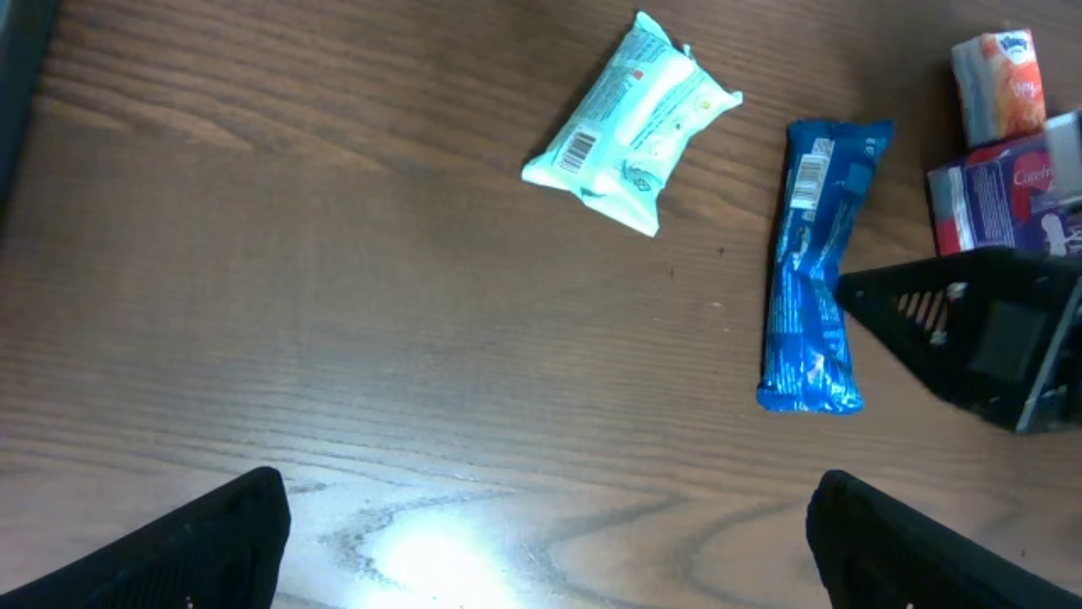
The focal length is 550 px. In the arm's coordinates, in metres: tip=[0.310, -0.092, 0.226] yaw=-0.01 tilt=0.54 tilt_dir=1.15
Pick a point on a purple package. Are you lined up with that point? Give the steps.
Purple package: at (998, 208)
Spot straight below the gripper: (450, 374)
Error right in the picture: about 0.343 m
Error up in the picture: about 0.108 m
Picture right, in the arm's axes = (cos(yaw), sin(yaw)) = (cos(-0.01), sin(-0.01)) = (1.000, -0.010)
Picture up, in the arm's axes = (-sin(yaw), cos(yaw)) = (0.010, 1.000)
Move = error right * picture right + error up * picture up = 0.343 * (1.000, -0.010) + 0.108 * (0.010, 1.000) = (0.344, 0.105) m
Goal = tip + move = (0.310, -0.092) + (0.344, 0.105) = (0.654, 0.013) m
Distance to move = sqrt(0.344^2 + 0.105^2) = 0.360 m
Lined up (within 0.02 m)? 0.360 >= 0.02, so no
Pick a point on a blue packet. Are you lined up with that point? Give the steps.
Blue packet: at (836, 149)
Spot straight below the gripper: (450, 374)
Error right in the picture: about 0.235 m
Error up in the picture: about 0.143 m
Picture right, in the arm's axes = (cos(yaw), sin(yaw)) = (cos(-0.01), sin(-0.01)) = (1.000, -0.010)
Picture up, in the arm's axes = (-sin(yaw), cos(yaw)) = (0.010, 1.000)
Move = error right * picture right + error up * picture up = 0.235 * (1.000, -0.010) + 0.143 * (0.010, 1.000) = (0.236, 0.141) m
Goal = tip + move = (0.310, -0.092) + (0.236, 0.141) = (0.546, 0.049) m
Distance to move = sqrt(0.236^2 + 0.141^2) = 0.275 m
Lined up (within 0.02 m)? 0.275 >= 0.02, so no
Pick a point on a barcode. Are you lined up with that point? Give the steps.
Barcode: at (584, 141)
Spot straight below the gripper: (450, 374)
Error right in the picture: about 0.070 m
Error up in the picture: about 0.134 m
Picture right, in the arm's axes = (cos(yaw), sin(yaw)) = (cos(-0.01), sin(-0.01)) = (1.000, -0.010)
Picture up, in the arm's axes = (-sin(yaw), cos(yaw)) = (0.010, 1.000)
Move = error right * picture right + error up * picture up = 0.070 * (1.000, -0.010) + 0.134 * (0.010, 1.000) = (0.071, 0.133) m
Goal = tip + move = (0.310, -0.092) + (0.071, 0.133) = (0.381, 0.041) m
Distance to move = sqrt(0.071^2 + 0.133^2) = 0.151 m
Lined up (within 0.02 m)? 0.151 >= 0.02, so no
